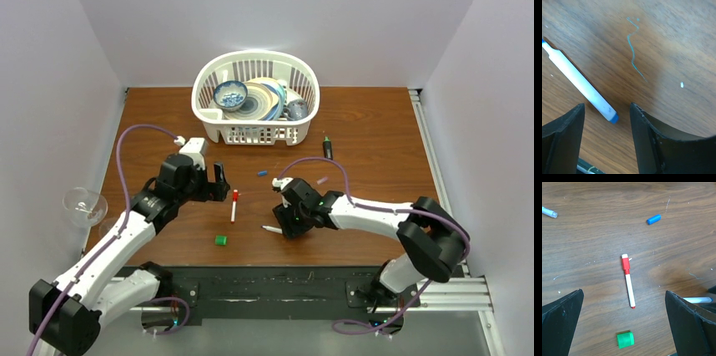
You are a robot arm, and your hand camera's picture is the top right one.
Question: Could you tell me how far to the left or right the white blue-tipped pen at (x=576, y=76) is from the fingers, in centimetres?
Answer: Roughly 3.0 cm left.

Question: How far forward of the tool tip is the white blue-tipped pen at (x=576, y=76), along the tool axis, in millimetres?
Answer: 20 mm from the fingertips.

